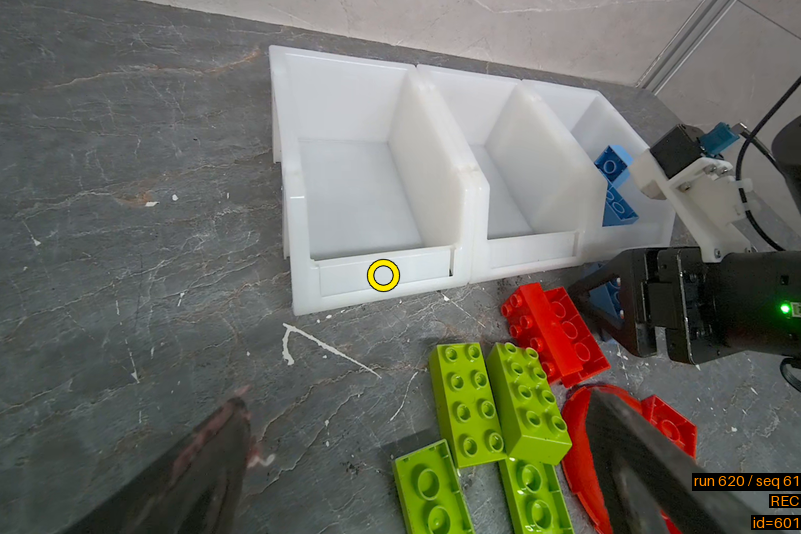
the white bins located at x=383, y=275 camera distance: 0.222 metres
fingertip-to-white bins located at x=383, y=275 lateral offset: left by 0.023 metres
